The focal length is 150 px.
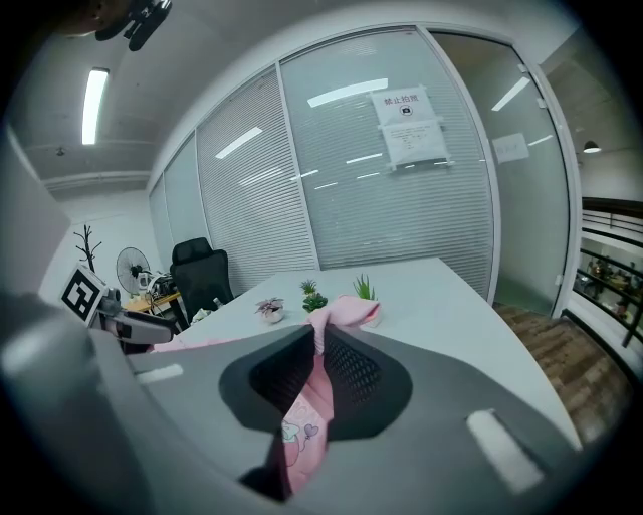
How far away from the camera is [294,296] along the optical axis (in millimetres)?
629

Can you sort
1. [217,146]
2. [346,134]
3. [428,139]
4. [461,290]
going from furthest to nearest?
[217,146] > [346,134] > [428,139] > [461,290]

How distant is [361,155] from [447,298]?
2.551 ft

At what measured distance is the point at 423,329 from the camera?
0.289 m

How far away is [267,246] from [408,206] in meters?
0.950

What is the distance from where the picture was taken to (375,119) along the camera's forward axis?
65.2cm

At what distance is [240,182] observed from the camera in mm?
1032

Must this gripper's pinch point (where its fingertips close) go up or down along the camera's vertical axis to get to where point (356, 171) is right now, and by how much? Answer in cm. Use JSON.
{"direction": "up", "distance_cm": 49.6}

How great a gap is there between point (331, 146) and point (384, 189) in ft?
1.297

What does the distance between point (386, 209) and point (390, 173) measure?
0.641 ft

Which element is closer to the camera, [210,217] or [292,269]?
[292,269]

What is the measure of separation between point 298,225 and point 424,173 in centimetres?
78.4

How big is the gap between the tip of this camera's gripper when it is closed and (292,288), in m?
0.643

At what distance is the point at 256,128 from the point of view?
87.9 centimetres

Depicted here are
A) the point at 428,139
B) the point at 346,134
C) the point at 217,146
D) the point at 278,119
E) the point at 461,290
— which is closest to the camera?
the point at 461,290

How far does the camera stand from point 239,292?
52.70 inches

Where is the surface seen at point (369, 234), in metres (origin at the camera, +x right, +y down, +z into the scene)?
(0.265, -0.097, 0.830)

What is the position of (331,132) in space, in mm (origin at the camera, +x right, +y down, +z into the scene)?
(52, -698, 750)

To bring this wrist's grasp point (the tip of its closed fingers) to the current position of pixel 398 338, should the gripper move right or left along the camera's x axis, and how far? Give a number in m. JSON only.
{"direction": "right", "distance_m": 0.175}

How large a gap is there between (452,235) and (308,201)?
849mm

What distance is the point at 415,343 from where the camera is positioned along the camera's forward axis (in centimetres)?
26.0

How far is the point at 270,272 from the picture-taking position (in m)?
1.128

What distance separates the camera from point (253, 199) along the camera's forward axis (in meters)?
1.025

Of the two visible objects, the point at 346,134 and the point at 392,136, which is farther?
the point at 346,134

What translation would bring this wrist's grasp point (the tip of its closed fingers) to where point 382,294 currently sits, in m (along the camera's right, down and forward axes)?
(0.213, 0.091, 0.384)

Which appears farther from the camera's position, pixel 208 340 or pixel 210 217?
pixel 210 217

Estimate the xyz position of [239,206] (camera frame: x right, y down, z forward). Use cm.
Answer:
(-65.1, -35.8, 108.7)
